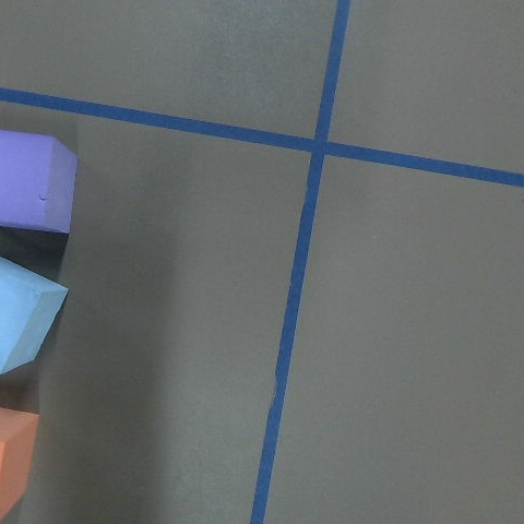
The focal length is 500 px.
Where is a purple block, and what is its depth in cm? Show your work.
Position in the image: (14, 179)
Opposite edges: (9, 226), (21, 132)
Apparent size = sqrt((21 - 9)**2 + (226 - 132)**2) = 95 px
Physical size ~ 6.3 cm
Distance from the camera = focal length * physical size / apparent size = 500 * 6.3 / 95 = 33.2 cm
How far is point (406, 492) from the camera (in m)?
0.386
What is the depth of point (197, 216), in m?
0.392
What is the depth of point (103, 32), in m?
0.395
